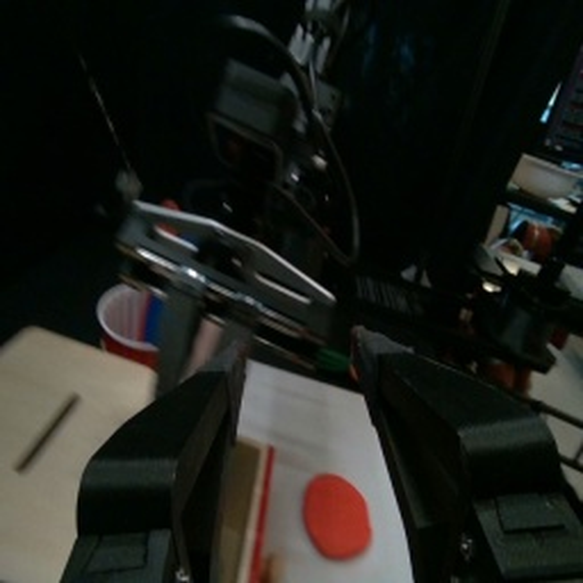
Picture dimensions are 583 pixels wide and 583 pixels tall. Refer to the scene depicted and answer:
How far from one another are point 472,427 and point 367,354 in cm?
5.4

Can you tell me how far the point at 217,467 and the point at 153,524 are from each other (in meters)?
0.044

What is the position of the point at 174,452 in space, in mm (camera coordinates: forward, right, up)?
(76, -26, -25)

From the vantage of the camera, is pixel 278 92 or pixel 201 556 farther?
pixel 278 92

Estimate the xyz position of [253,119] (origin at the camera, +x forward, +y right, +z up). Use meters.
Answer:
(0.203, -0.023, 0.076)

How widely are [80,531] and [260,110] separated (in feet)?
0.584

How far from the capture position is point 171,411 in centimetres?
9.1

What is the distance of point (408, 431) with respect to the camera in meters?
0.115

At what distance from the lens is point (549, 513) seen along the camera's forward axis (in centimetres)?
6.9

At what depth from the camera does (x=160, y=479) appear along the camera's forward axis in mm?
70

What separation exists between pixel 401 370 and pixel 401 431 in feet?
0.072

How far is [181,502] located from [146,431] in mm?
16

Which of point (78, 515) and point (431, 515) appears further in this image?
point (431, 515)

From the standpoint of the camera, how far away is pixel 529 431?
0.241 ft

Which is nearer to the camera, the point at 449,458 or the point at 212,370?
the point at 449,458

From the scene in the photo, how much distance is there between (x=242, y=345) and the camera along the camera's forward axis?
5.59 inches

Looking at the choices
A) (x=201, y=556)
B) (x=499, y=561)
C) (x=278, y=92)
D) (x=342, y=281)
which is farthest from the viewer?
(x=342, y=281)

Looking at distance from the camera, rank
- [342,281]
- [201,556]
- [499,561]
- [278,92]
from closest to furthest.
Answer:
1. [499,561]
2. [201,556]
3. [278,92]
4. [342,281]

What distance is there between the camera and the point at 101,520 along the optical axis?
2.70 inches

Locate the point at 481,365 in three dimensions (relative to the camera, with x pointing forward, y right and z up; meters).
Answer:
(0.679, 0.361, -0.099)

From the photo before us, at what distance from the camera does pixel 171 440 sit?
0.079 m

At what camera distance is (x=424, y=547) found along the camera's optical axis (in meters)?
0.099

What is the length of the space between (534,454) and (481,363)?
68.4cm
